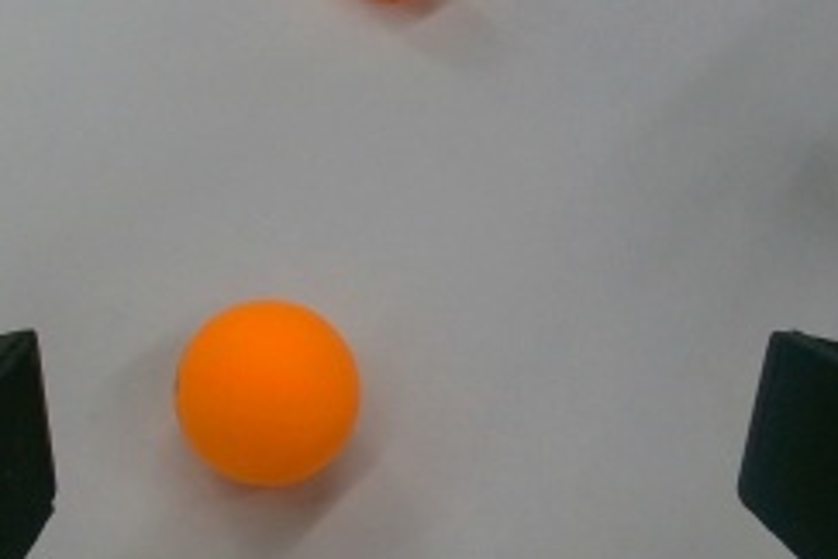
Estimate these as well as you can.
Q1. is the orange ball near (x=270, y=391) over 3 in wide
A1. No.

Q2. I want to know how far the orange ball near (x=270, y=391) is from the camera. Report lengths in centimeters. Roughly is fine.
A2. 15 cm.

